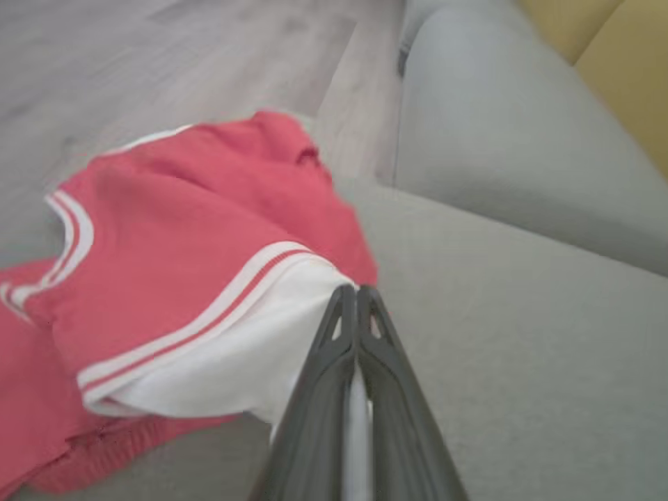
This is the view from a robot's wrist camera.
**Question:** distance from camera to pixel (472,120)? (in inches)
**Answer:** 23.3 in

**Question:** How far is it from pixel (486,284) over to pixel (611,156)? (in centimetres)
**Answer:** 58.6 cm

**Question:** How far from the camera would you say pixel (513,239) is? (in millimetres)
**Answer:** 333 mm

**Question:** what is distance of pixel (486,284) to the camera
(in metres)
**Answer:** 0.274 m

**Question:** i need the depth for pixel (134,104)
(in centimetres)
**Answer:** 93.3 cm

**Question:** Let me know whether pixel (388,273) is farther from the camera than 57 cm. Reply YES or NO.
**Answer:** NO

